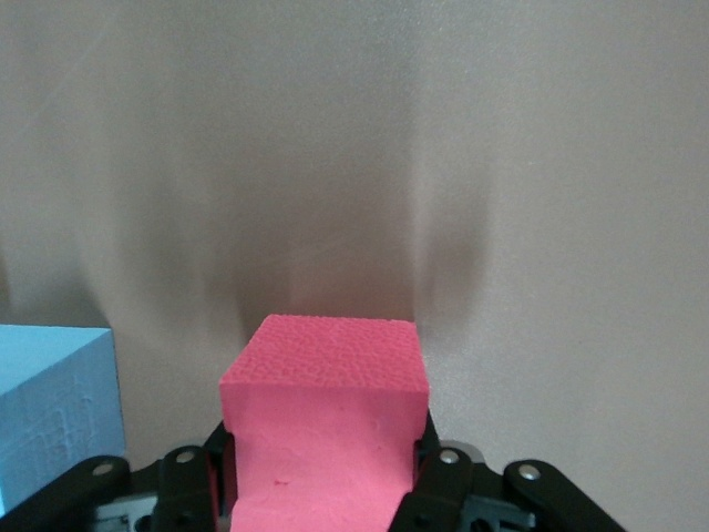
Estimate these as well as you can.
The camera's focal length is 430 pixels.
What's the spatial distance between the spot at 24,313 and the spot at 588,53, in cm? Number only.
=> 24.2
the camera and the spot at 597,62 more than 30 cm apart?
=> No.
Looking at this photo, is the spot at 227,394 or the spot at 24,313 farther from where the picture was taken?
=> spot at 24,313
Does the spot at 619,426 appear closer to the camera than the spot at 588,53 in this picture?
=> No.
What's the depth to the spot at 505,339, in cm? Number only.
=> 17.4
